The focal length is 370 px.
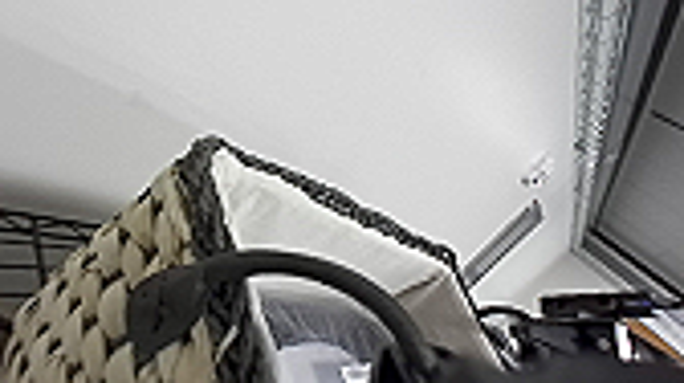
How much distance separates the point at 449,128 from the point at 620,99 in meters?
0.799

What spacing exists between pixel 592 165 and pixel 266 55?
1558mm

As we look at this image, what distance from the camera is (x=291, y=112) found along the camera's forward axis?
538 mm

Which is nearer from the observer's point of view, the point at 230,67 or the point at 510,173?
the point at 230,67

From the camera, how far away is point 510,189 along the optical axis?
132.6 centimetres

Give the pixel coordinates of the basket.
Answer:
(91, 299)

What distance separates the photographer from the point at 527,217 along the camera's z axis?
171.6 cm

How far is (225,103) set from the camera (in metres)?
0.469

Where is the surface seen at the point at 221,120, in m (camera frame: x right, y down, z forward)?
(-0.152, -0.107, 0.481)

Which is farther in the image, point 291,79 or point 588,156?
point 588,156

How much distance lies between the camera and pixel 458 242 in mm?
1359

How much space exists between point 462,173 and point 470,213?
0.927ft

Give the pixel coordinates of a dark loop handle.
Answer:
(287, 270)

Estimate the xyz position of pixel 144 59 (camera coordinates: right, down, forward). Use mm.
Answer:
(-201, -149, 380)

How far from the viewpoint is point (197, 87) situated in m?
0.432

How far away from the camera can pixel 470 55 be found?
2.312ft

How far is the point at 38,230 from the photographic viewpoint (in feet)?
1.353

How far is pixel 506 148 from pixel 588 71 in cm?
28.3

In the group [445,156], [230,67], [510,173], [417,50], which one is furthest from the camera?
[510,173]
